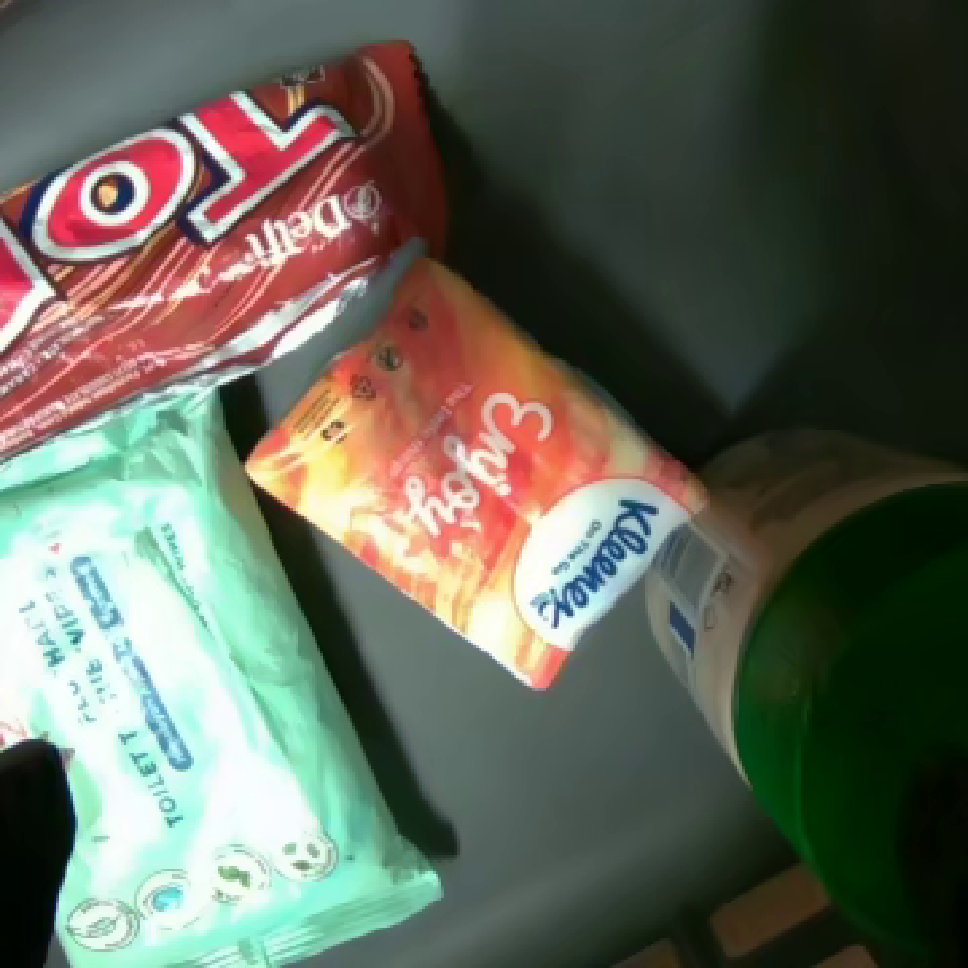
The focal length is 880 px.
[request] With the green-lidded bottle at (912, 622) as reference, choose right or left: where is the red snack bag at (130, 280) in the image?
[a] right
[b] left
[reply] [b]
[request] Does the teal packet at (71, 587) have to shift right or left so it's in the horizontal middle of the photo?
[a] left
[b] right
[reply] [b]
[request] Should the green-lidded bottle at (912, 622) go down or up in the frame in order to reach the red snack bag at (130, 280)?
[a] up
[b] down
[reply] [a]
[request] Depth check: is the green-lidded bottle at (912, 622) closer to or farther from the camera than the teal packet at (71, 587) is? Choose closer or farther.
[a] farther
[b] closer
[reply] [b]
